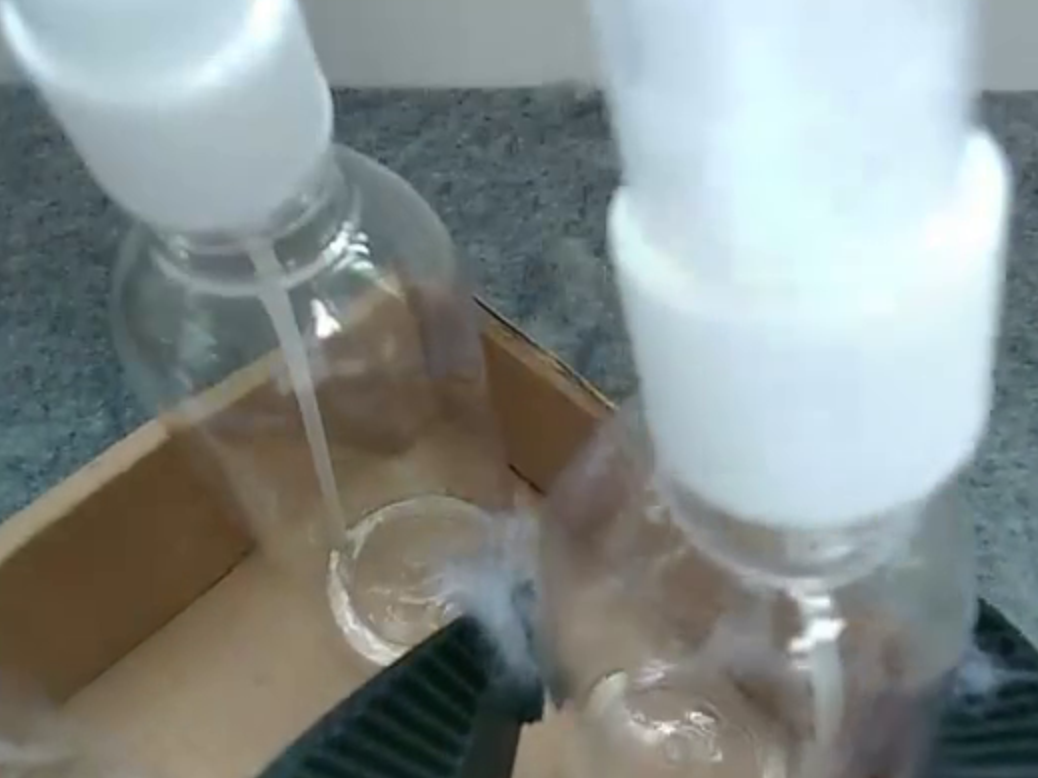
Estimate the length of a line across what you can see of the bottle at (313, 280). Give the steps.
Actual size ≈ 4.1 cm
Edges: (122, 358), (443, 229)
Size in the image = √((443 − 122)² + (358 − 229)²) = 346 px
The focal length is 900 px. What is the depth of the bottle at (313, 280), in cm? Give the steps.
Depth = focal length × actual size / size in the image = 900 × 4.1 / 346 = 10.7 cm
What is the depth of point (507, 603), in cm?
11.3
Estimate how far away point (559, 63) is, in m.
0.253
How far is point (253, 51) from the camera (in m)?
0.072
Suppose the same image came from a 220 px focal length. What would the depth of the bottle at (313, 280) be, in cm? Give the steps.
Depth = focal length × actual size / size in the image = 220 × 4.1 / 346 = 2.6 cm
